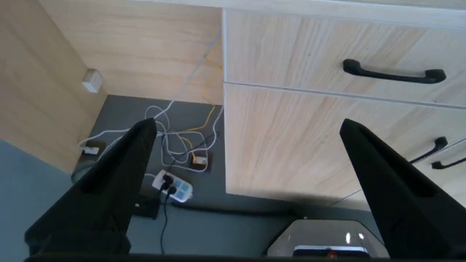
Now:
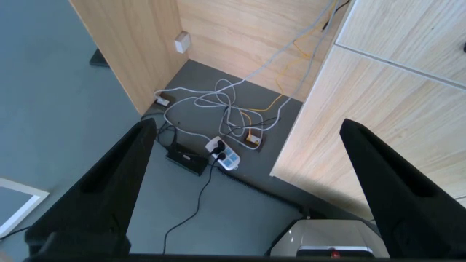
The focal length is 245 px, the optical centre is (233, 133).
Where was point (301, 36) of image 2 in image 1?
[211, 47]
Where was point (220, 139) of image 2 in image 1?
[165, 173]
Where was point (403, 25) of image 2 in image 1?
[280, 56]
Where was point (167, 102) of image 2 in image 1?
[96, 149]
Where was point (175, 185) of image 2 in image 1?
[131, 238]
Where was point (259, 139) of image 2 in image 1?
[205, 158]
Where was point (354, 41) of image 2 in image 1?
[242, 77]
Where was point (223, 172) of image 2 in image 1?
[179, 205]
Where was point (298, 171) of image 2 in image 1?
[249, 185]
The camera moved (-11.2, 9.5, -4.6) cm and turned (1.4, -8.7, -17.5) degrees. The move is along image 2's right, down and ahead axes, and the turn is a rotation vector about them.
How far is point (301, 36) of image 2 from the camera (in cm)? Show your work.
In image 1: (211, 47)
Lens distortion: small
With the camera's turn undone = (211, 47) rotated by (-1.4, 8.7, 17.5) degrees = (274, 56)
Disparity in x = 274 - 301 = -27 px
Pixels from centre = 274 - 233 = 41 px
Depth = (focal length * move right - pixels from centre * move ahead) / disparity = (245 * (-11.2) - 41 * (-4.6)) / (-27) = (-2744 - (-188.6)) / (-27) = -2555.4 / (-27) = 94.6 cm
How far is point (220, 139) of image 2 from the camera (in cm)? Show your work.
In image 1: (165, 173)
Lens distortion: small
With the camera's turn undone = (165, 173) rotated by (-1.4, 8.7, 17.5) degrees = (194, 162)
Disparity in x = 194 - 220 = -26 px
Pixels from centre = 194 - 233 = -39 px
Depth = (focal length * move right - pixels from centre * move ahead) / disparity = (245 * (-11.2) - (-39) * (-4.6)) / (-26) = (-2744 - 179.4) / (-26) = -2923.4 / (-26) = 112.4 cm
